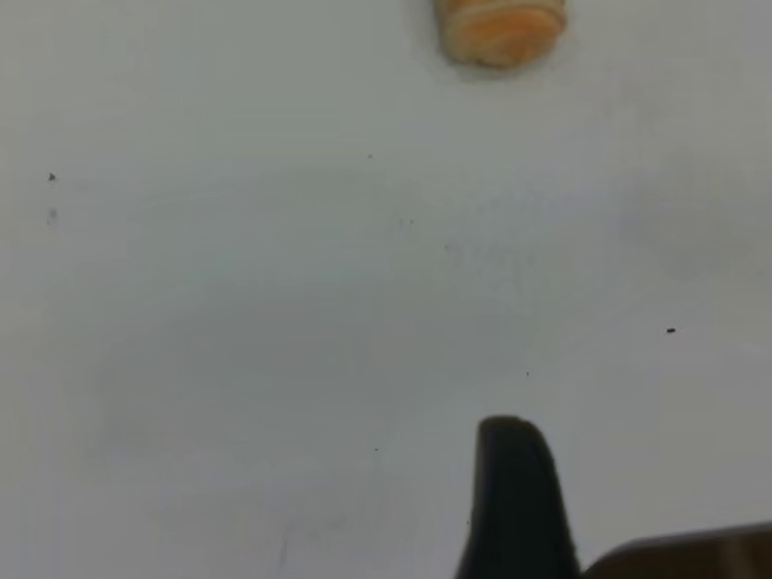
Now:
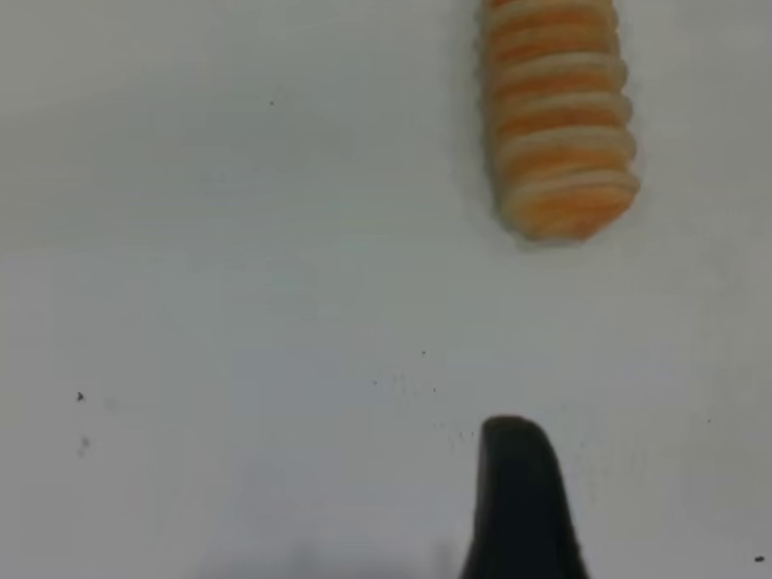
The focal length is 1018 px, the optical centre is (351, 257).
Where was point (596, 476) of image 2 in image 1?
[524, 260]
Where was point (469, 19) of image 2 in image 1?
out of view
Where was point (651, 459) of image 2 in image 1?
[575, 248]
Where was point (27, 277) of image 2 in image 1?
[11, 85]
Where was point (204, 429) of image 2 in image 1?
[164, 212]
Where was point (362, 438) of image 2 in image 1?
[311, 223]
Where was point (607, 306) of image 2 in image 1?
[539, 127]
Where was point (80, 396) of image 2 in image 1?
[52, 181]
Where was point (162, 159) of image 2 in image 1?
[142, 0]
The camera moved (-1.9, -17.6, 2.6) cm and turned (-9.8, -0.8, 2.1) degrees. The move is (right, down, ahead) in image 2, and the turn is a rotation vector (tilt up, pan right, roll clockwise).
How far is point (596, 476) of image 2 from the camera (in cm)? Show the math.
Same point in image 1: (524, 260)
Lens distortion: small
Without the rotation = (524, 260) rotated by (9.8, 0.8, -2.1) degrees = (538, 77)
Parallax in y = 77 - 476 = -399 px
Pixels from centre = 77 - 257 = -180 px
Depth = (focal length * move down - pixels from centre * move ahead) / parallax = (1018 * (-17.6) - (-180) * 2.6) / (-399) = (-17916.8 - (-468)) / (-399) = -17448.8 / (-399) = 43.7 cm
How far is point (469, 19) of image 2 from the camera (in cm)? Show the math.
Same point in image 1: out of view, so can't triangulate
Estimated depth: about 50.8 cm
